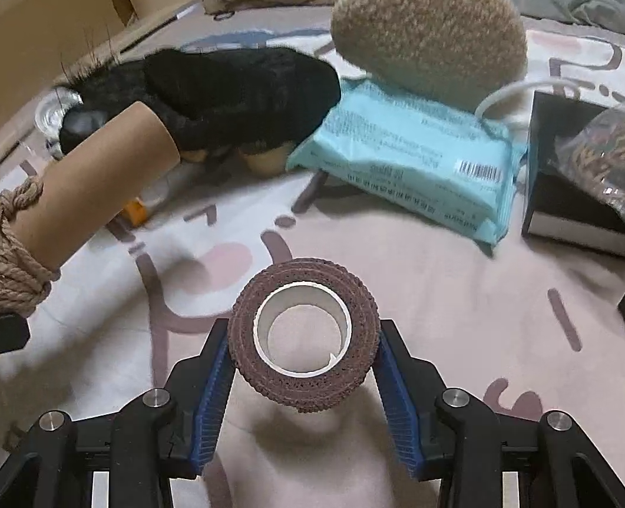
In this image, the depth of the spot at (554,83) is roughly 0.255m.
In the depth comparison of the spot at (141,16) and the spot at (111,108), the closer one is the spot at (111,108).
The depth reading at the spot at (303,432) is 0.143m.
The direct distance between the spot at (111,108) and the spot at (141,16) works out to 0.977m.
